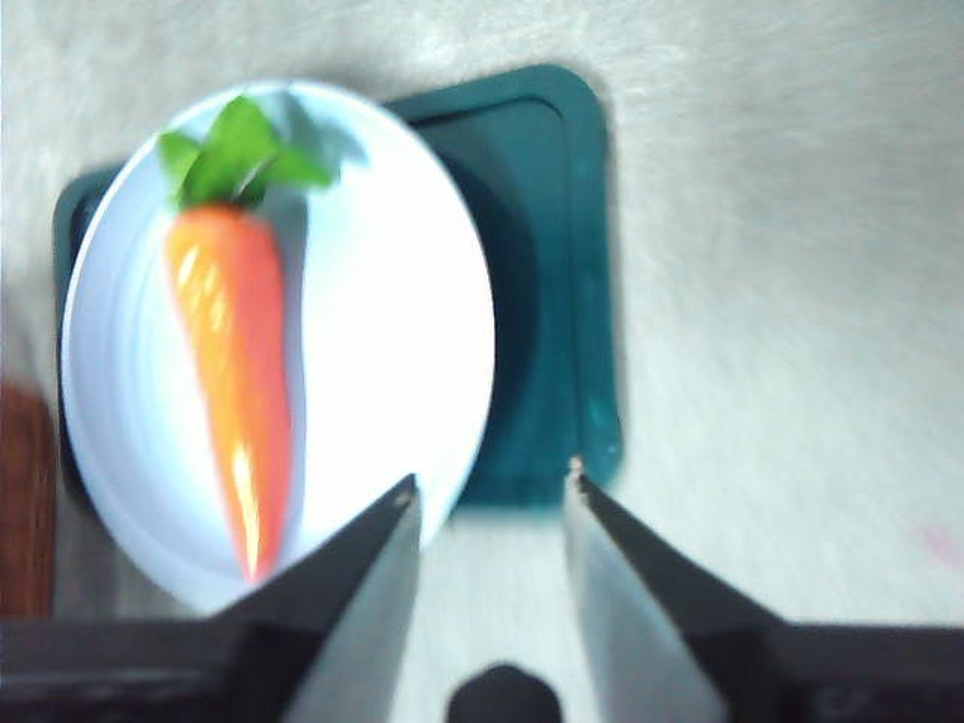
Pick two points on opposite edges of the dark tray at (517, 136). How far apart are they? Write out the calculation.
True size ≈ 14.1 cm
Edge pixels: (489, 77), (561, 476)
Size in the image = √((561 − 489)² + (476 − 77)²) = 405 px
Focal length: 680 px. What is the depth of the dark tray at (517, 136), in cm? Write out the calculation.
Depth = focal length × true size ÷ size in the image = 680 × 14.1 ÷ 405 = 23.7 cm
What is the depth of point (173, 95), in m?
0.305
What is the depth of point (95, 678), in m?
0.053
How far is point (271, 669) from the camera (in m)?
0.063
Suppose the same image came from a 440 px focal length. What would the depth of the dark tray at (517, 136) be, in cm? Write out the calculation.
Depth = focal length × true size ÷ size in the image = 440 × 14.1 ÷ 405 = 15.3 cm
